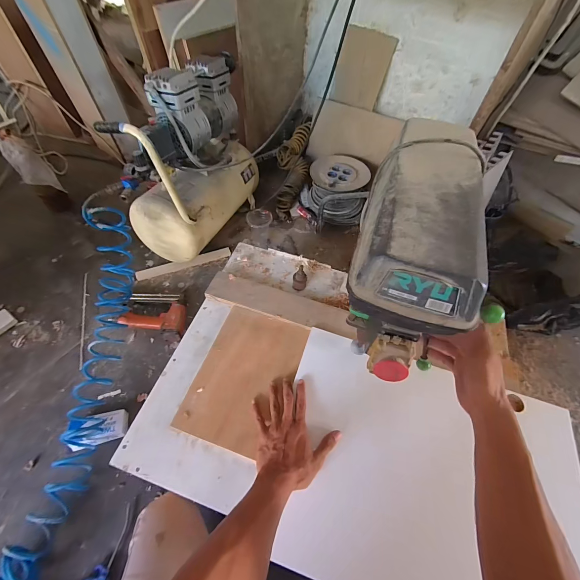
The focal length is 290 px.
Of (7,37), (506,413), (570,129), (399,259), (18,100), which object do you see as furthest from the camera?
(18,100)

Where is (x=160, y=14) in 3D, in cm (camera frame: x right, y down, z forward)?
(-40.3, -85.6, 90.1)

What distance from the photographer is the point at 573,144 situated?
2.844 feet

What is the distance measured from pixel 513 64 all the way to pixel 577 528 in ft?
2.823

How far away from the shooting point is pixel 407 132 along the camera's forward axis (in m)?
0.476

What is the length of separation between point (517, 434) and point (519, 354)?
27.88 inches

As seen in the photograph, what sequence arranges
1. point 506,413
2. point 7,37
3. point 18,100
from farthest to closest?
point 18,100
point 7,37
point 506,413

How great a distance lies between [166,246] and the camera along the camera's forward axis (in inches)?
35.17

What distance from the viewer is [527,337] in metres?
0.924

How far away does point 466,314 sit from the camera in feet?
1.002

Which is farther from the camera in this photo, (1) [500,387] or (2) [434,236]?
(1) [500,387]

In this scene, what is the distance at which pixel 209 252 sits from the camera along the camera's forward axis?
106.7 cm

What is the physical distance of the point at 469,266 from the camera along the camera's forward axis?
298 mm

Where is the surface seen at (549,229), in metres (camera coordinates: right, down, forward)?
(1.067, -0.249, 1.193)

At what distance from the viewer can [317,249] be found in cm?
107.9

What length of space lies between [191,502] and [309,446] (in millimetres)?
225

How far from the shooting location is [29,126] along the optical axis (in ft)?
4.052

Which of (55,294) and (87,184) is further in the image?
(87,184)

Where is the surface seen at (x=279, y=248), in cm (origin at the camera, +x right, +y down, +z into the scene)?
(-3.8, -15.6, 109.7)

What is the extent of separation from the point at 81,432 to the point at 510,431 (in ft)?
2.679

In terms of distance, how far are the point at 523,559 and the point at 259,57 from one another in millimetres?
1336

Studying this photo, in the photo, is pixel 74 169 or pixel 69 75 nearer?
pixel 69 75

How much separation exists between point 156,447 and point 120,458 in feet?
0.196
